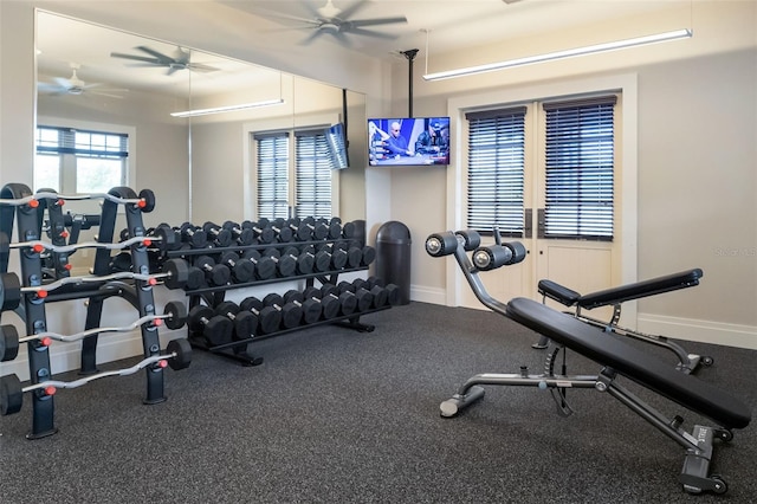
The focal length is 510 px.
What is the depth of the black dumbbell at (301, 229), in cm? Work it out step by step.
Opposite edges: (289, 228), (311, 228)
Real size ≈ 19.4 cm
Size in the image = 311 − 289 = 22 px
Distance from the camera = focal length × real size / size in the image = 510 × 19.4 / 22 = 449.7 cm
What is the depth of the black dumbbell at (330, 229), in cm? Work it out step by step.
Opposite edges: (315, 228), (342, 228)
Real size ≈ 25.1 cm
Size in the image = 342 − 315 = 27 px
Distance from the camera = focal length × real size / size in the image = 510 × 25.1 / 27 = 474.1 cm
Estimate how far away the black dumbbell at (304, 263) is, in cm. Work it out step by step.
Opposite edges: (305, 252), (305, 274)
Real size ≈ 19.0 cm
Size in the image = 274 − 252 = 22 px
Distance from the camera = focal length × real size / size in the image = 510 × 19.0 / 22 = 440.5 cm
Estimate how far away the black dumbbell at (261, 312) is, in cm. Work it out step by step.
Opposite edges: (251, 296), (273, 332)
Real size ≈ 31.3 cm
Size in the image = √((273 − 251)² + (332 − 296)²) = 42 px
Distance from the camera = focal length × real size / size in the image = 510 × 31.3 / 42 = 380.1 cm
